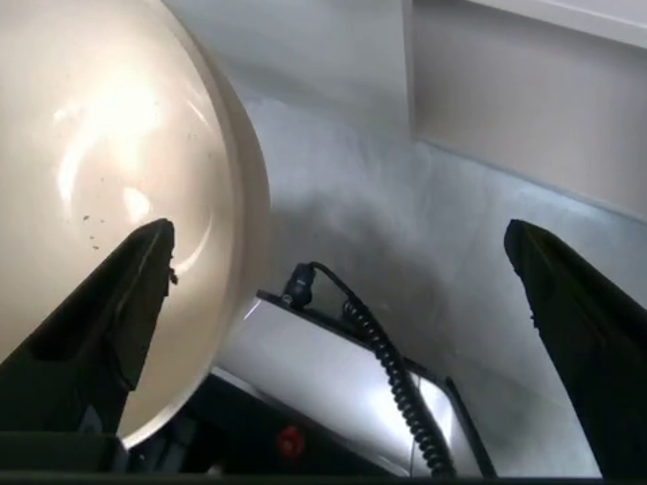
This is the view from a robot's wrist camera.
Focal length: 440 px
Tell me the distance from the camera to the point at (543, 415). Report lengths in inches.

24.4

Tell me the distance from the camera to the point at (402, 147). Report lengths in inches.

27.3

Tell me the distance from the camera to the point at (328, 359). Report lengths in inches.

18.0

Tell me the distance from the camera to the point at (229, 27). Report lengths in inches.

19.3

